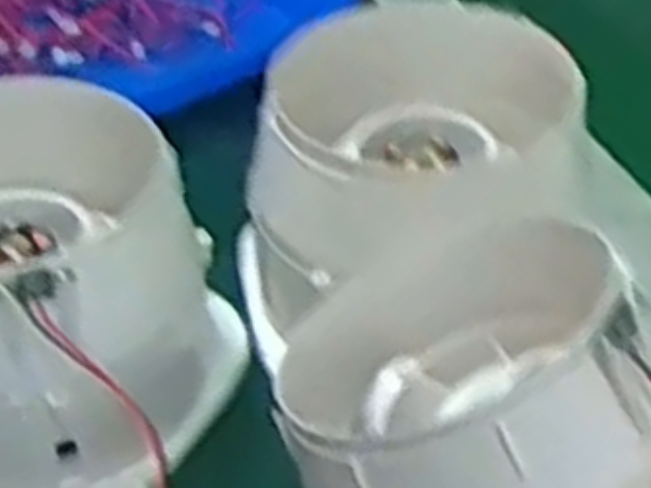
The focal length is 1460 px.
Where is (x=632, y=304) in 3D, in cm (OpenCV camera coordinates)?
(8.7, 1.7, 41.7)

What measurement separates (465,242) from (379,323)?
40 mm

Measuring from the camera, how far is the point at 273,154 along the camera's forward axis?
1.739 ft

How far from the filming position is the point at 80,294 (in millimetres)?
465

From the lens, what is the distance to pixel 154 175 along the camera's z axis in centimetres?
49.5

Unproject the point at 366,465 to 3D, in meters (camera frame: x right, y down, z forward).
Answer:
(0.012, 0.063, 0.412)

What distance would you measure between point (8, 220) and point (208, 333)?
0.087 metres

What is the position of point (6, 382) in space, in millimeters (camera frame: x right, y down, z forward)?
(-103, 45, 470)

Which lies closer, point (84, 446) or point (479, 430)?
point (479, 430)

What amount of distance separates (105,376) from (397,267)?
0.104 metres

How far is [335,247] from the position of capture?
0.499 metres

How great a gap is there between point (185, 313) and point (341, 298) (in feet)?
0.248

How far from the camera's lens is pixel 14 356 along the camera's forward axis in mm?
466

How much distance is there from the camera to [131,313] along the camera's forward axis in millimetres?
477

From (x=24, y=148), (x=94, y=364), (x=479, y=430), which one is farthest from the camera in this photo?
(x=24, y=148)

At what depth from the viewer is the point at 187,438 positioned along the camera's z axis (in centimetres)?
53.4

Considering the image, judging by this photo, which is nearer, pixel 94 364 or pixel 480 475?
pixel 480 475

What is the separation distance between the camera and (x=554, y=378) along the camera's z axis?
403 millimetres

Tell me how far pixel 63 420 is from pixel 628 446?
0.190m

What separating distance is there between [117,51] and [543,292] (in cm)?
32.6

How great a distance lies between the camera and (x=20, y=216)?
532 mm

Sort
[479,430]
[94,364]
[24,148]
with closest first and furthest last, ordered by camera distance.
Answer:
[479,430] → [94,364] → [24,148]

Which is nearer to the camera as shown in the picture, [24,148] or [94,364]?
[94,364]
